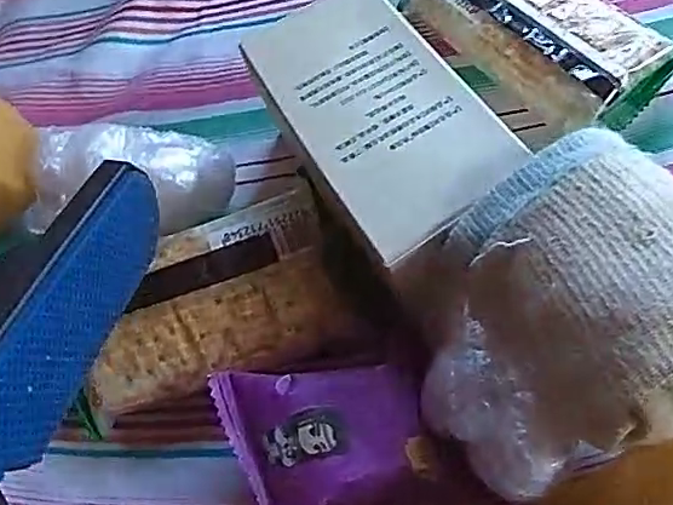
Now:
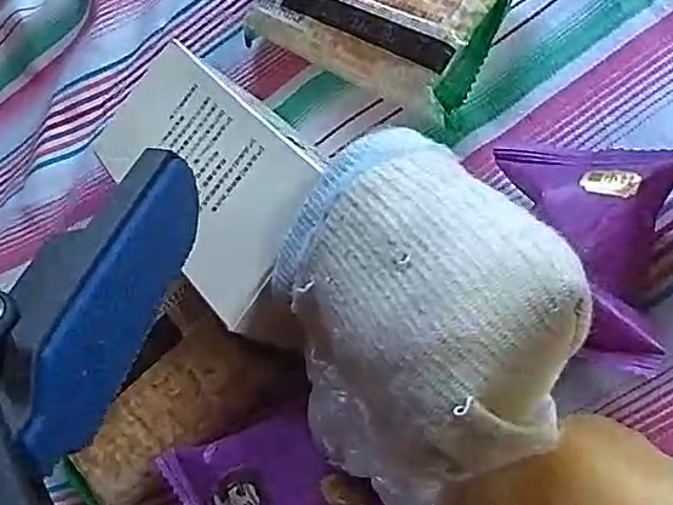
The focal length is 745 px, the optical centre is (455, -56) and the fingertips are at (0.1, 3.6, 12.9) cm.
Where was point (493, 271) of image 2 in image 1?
out of view
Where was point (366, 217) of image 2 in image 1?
[608, 193]
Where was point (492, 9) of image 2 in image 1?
[660, 68]
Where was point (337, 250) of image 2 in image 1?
[567, 215]
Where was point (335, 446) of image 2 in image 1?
[459, 404]
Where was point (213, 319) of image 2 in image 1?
[351, 248]
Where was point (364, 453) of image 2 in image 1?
[498, 416]
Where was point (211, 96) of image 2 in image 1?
[403, 43]
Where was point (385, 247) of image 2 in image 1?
[629, 222]
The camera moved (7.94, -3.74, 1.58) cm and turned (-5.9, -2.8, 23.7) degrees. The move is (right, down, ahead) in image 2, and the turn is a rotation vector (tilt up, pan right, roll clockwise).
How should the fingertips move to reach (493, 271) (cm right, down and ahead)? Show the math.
Match in image 1: out of view, so can't triangulate
Estimated depth ~ 13.1 cm
Right of the camera ~ 0.7 cm
Down from the camera ~ 6.2 cm
Offset = (right, down, depth) - fingertips = (0.7, 6.2, 13.1) - (0.1, 3.6, 12.9) = (0.6, 2.6, 0.2) cm
Would closing now pinch that exact spot? no
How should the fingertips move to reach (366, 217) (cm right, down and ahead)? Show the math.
Match in image 1: (608, 193)
Lens distortion: noticeable, but triangulation still works here
Without the rotation = (608, 193) rotated by (5.9, 2.8, -23.7) degrees = (713, 27)
Parallax in x = 713 - 366 = 347 px
Pixels from centre = 713 - 455 = 258 px
Depth = (focal length * move right - pixels from centre * move ahead) / parallax = (745 * 7.94 - 258 * 1.58) / 347 = (5915.3 - 407.64) / 347 = 5507.66 / 347 = 15.9 cm
Right of the camera ~ -2.0 cm
Down from the camera ~ 6.1 cm
Offset = (right, down, depth) - fingertips = (-2.0, 6.1, 15.9) - (0.1, 3.6, 12.9) = (-2.1, 2.5, 3.0) cm
Would closing now pinch that exact spot? no
